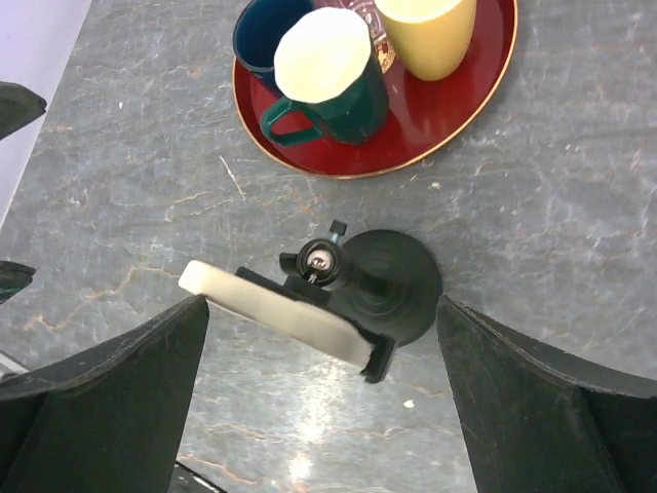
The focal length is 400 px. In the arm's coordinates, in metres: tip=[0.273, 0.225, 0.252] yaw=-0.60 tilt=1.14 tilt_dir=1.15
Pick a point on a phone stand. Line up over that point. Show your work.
Phone stand: at (399, 278)
Spot straight below the gripper: (321, 303)
Offset right in the picture ≈ -0.010 m, after correcting for the viewing angle (in raw pixels, the point is right of the landing spot)
Offset up in the picture ≈ 0.044 m
Picture right, in the arm's axes = (cos(yaw), sin(yaw)) = (cos(-0.60), sin(-0.60)) = (0.825, -0.565)
Picture up, in the arm's axes = (-sin(yaw), cos(yaw)) = (0.565, 0.825)
Move = offset right · picture right + offset up · picture up = -0.010 · (0.825, -0.565) + 0.044 · (0.565, 0.825) = (0.017, 0.042) m
New position = tip + move = (0.273, 0.225) + (0.017, 0.042) = (0.290, 0.267) m
Distance to move = √(0.017² + 0.042²) = 0.045 m
Lined up before moving (within 0.02 m)? 0.045 ≥ 0.02, so no
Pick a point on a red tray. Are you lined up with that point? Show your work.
Red tray: at (492, 91)
Spot straight below the gripper: (321, 303)
Offset right in the picture ≈ 0.085 m
Offset up in the picture ≈ 0.202 m
Picture right, in the arm's axes = (cos(yaw), sin(yaw)) = (cos(-0.60), sin(-0.60)) = (0.825, -0.565)
Picture up, in the arm's axes = (-sin(yaw), cos(yaw)) = (0.565, 0.825)
Move = offset right · picture right + offset up · picture up = 0.085 · (0.825, -0.565) + 0.202 · (0.565, 0.825) = (0.184, 0.119) m
New position = tip + move = (0.273, 0.225) + (0.184, 0.119) = (0.457, 0.344) m
Distance to move = √(0.184² + 0.119²) = 0.219 m
Lined up (within 0.02 m)? 0.219 ≥ 0.02, so no
